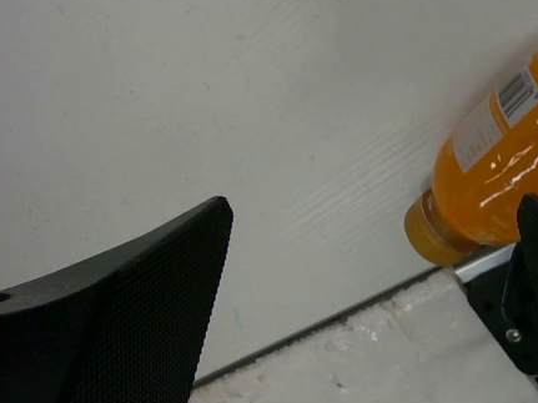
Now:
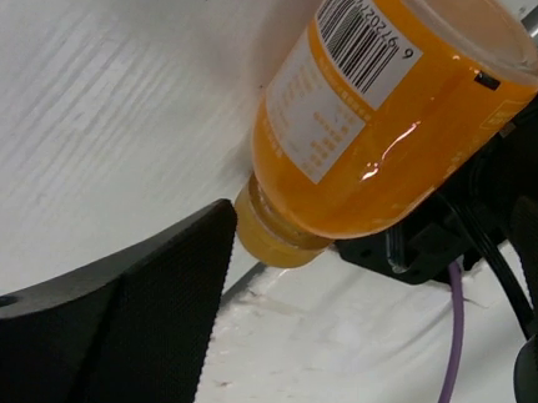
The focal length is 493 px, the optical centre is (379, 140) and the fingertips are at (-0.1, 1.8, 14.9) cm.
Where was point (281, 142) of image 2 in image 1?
[454, 146]
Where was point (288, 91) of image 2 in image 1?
[469, 119]
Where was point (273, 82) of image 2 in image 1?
[462, 121]
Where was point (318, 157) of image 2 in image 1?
[471, 155]
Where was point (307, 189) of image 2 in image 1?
[458, 178]
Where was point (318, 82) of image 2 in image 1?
[486, 112]
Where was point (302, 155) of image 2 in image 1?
[462, 154]
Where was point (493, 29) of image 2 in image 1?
out of view
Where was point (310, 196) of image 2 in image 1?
[458, 185]
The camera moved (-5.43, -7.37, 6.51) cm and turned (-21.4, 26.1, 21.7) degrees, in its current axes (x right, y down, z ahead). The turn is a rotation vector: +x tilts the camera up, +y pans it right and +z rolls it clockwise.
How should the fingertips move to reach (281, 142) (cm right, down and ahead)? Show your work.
In image 1: (454, 146)
Lens distortion: small
With the camera's turn undone = (454, 146) rotated by (21.4, -26.1, -21.7) degrees = (182, -35)
Parallax in y = -35 - 142 = -177 px
Pixels from centre = -35 - 140 = -175 px
Depth = (focal length · move down - pixels from centre · move ahead) / parallax = (493 · (-7.37) - (-175) · 6.51) / (-177) = (-3633.41 - (-1139.25)) / (-177) = -2494.16 / (-177) = 14.1 cm
Right of the camera = (x - centre x) · depth / focal length = (281 - 379) · 14.1 / 493 = -2.8 cm
Down from the camera = (y - centre y) · depth / focal length = (142 - 140) · 14.1 / 493 = 0.1 cm
Offset = (right, down, depth) - fingertips = (-2.8, 0.1, 14.1) - (-0.1, 1.8, 14.9) = (-2.7, -1.7, -0.8) cm
Would closing now pinch that exact spot? maybe
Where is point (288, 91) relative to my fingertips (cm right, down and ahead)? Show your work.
In image 1: (469, 119)
Lens distortion: small
With the camera's turn undone = (469, 119) rotated by (21.4, -26.1, -21.7) degrees = (185, -71)
Parallax in y = -71 - 91 = -162 px
Pixels from centre = -71 - 140 = -211 px
Depth = (focal length · move down - pixels from centre · move ahead) / parallax = (493 · (-7.37) - (-211) · 6.51) / (-162) = (-3633.41 - (-1373.61)) / (-162) = -2259.8 / (-162) = 13.9 cm
Right of the camera = (x - centre x) · depth / focal length = (288 - 379) · 13.9 / 493 = -2.6 cm
Down from the camera = (y - centre y) · depth / focal length = (91 - 140) · 13.9 / 493 = -1.4 cm
Offset = (right, down, depth) - fingertips = (-2.6, -1.4, 13.9) - (-0.1, 1.8, 14.9) = (-2.5, -3.2, -1.0) cm
Would closing now pinch that exact spot? no
